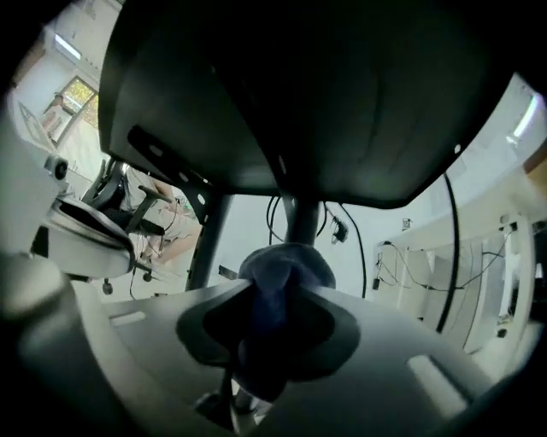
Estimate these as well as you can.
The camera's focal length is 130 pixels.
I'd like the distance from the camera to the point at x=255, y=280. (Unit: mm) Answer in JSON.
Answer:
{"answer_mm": 95}
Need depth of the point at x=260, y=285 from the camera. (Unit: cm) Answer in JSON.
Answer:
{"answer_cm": 9.2}
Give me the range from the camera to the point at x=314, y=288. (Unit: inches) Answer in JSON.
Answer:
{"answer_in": 3.1}
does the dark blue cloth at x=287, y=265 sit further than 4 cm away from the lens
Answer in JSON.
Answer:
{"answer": true}
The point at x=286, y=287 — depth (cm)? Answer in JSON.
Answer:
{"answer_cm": 9.1}
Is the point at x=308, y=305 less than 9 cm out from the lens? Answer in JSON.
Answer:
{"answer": true}
